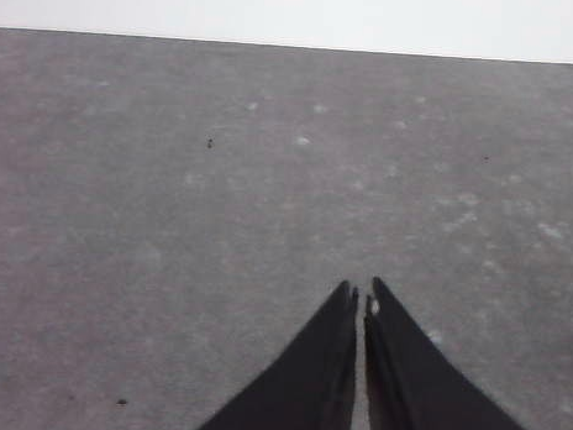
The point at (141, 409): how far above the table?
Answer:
0mm
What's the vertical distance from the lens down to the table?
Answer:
219mm
